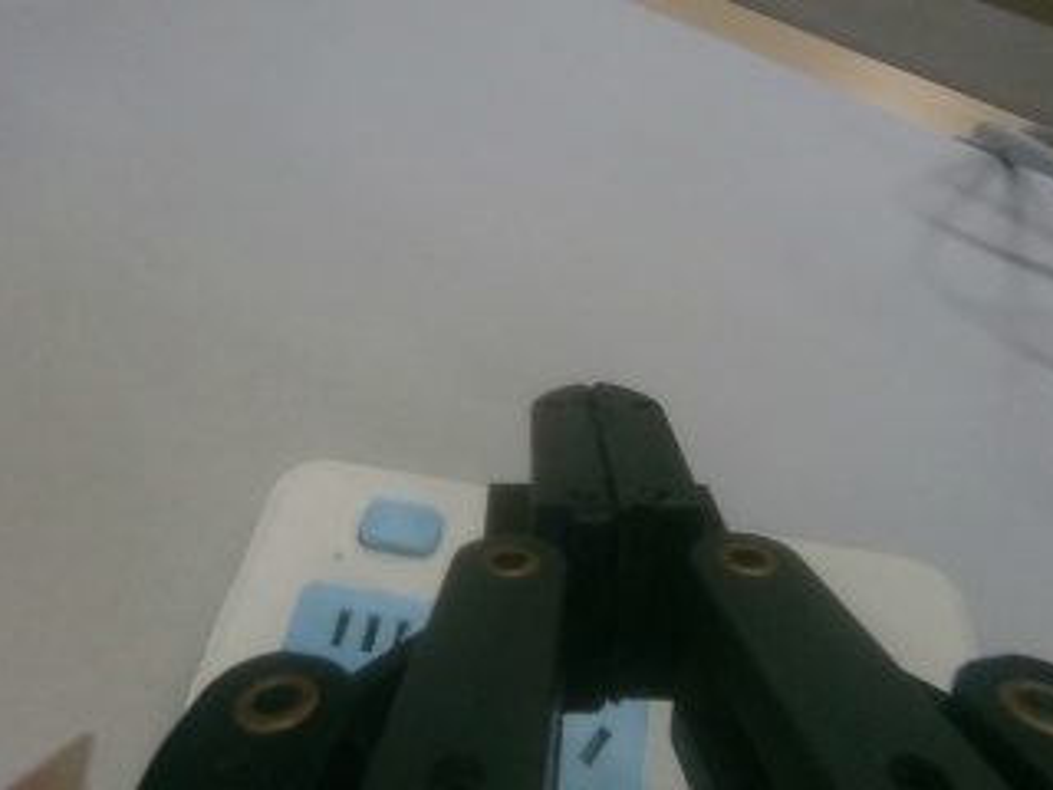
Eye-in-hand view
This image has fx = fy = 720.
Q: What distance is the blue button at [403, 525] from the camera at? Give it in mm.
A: 162 mm
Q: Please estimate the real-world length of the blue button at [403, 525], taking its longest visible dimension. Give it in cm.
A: 1.7 cm
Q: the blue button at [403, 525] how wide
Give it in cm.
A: 1.2 cm
